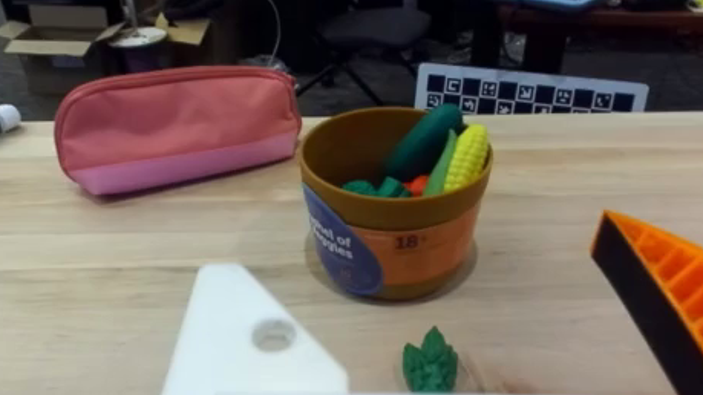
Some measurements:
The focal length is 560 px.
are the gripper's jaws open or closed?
open
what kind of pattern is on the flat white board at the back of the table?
dark checkerboard squares with small markers
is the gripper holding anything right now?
no, it doesn't look like it's holding anything.
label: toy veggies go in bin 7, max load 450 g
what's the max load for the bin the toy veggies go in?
450 g
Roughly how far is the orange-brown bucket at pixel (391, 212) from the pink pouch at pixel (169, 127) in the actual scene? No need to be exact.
~29 centimetres
